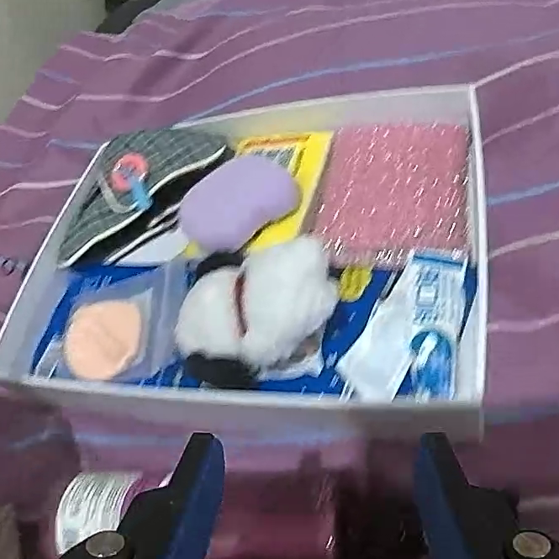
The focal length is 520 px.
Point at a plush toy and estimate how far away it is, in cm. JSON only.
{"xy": [250, 311], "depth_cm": 21.4}
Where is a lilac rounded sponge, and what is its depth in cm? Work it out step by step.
Location: (250, 189)
Edges: (187, 237), (283, 169)
Apparent size = sqrt((283 - 187)^2 + (237 - 169)^2) = 118 px
Actual size ≈ 6.2 cm
Distance = focal length * actual size / apparent size = 520 * 6.2 / 118 = 27.3 cm
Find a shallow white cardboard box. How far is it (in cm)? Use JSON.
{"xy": [194, 409], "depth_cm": 21.0}
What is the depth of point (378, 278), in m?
0.244
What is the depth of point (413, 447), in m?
0.198
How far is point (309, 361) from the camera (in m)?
0.230
